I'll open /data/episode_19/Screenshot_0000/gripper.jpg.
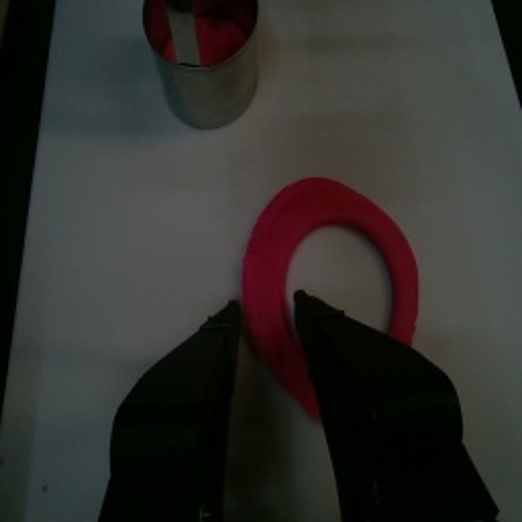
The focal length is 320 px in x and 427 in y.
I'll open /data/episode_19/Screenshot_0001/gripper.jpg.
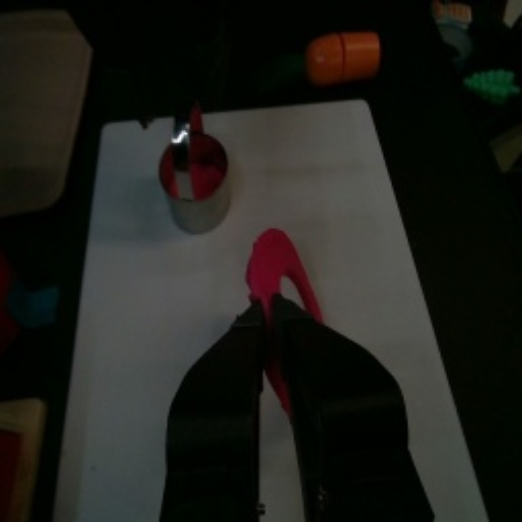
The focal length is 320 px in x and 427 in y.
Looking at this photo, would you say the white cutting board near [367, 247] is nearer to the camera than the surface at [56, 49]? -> Yes.
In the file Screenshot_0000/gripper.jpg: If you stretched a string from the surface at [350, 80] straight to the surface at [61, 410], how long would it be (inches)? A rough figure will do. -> The actual distance between the surface at [350, 80] and the surface at [61, 410] is close to 8 in.
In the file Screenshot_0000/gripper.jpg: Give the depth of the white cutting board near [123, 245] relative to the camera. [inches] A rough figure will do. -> Relative to the camera, the white cutting board near [123, 245] sits at a depth of 7 in.
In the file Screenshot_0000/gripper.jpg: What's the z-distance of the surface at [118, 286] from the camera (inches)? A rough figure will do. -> Relative to the camera, the surface at [118, 286] sits at a depth of 6 in.
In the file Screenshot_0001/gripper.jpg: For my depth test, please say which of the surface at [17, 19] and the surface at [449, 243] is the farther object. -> Of the surface at [17, 19] and the surface at [449, 243], the camera is farther from the surface at [17, 19].
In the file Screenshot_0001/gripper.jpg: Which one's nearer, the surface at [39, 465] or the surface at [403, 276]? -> Comparing how far the surface at [39, 465] and the surface at [403, 276] are from the camera, the nearer is the surface at [39, 465].
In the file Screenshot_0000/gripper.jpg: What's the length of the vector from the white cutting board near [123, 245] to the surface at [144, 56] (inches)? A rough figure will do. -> The real-world distance between the white cutting board near [123, 245] and the surface at [144, 56] is approximately 4 in.
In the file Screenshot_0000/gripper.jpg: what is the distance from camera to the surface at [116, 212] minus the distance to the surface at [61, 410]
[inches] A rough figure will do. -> Compared with the surface at [61, 410], the surface at [116, 212] is farther from the lens by 1 in.
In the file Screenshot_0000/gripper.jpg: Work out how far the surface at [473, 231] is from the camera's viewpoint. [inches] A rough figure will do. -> The photo places the surface at [473, 231] at a depth of 7 in.
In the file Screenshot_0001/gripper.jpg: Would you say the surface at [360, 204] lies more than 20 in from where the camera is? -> No.
